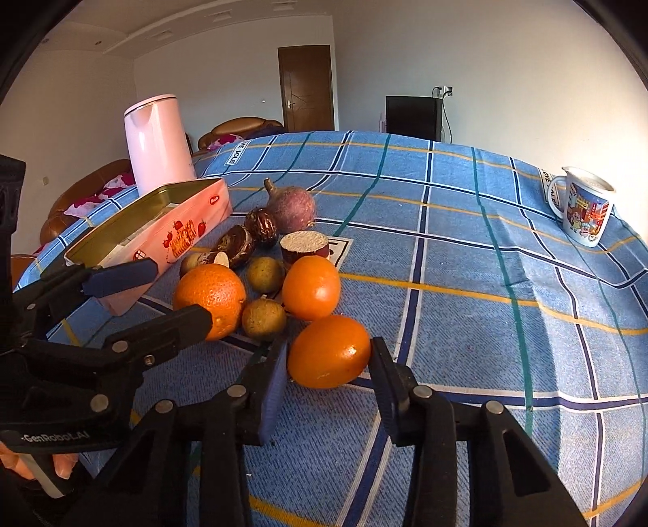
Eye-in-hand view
Suppose the camera sits at the origin with axes x right, y down, z forward. Where, in centimeters, is the pale pink kettle?
=> (-32.2, -24.9, 34.6)
